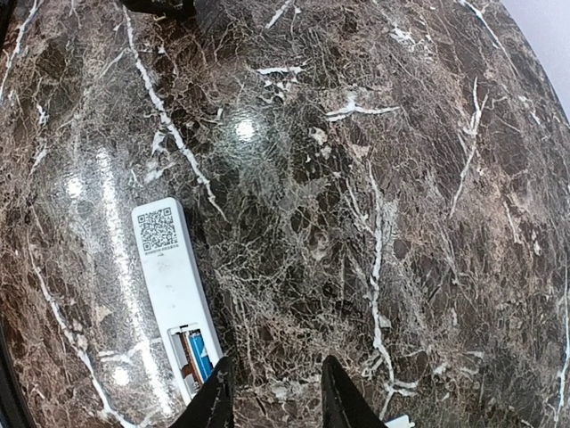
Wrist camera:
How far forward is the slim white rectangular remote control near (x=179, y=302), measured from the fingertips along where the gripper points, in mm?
About 84 mm.
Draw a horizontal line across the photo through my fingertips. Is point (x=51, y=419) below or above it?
In the photo, point (x=51, y=419) is below the fingertips.
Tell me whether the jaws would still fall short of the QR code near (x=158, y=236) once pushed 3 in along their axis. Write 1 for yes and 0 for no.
1
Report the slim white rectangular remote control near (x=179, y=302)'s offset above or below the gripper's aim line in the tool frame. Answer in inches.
You'd move 1.9 in down.
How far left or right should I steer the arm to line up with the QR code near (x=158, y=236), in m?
Just about 0.081 m to the left.
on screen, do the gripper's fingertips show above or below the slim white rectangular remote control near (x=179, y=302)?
In the camera image, the gripper's fingertips are below the slim white rectangular remote control near (x=179, y=302).
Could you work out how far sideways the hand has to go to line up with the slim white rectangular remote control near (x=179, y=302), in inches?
That's 2.6 in to the left.
